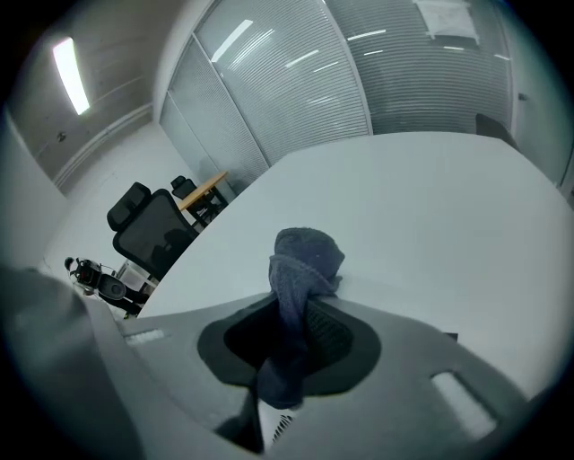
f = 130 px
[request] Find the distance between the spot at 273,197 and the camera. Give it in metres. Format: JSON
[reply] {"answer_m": 0.363}
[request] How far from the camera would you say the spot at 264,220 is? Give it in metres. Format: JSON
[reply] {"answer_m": 0.299}
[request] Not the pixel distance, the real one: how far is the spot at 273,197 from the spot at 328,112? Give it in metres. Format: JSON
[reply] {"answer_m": 0.941}
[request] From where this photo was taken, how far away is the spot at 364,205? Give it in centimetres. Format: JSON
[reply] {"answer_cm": 20.6}
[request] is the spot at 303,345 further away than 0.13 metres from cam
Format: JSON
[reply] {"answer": false}
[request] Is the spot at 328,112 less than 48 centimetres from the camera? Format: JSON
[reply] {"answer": false}
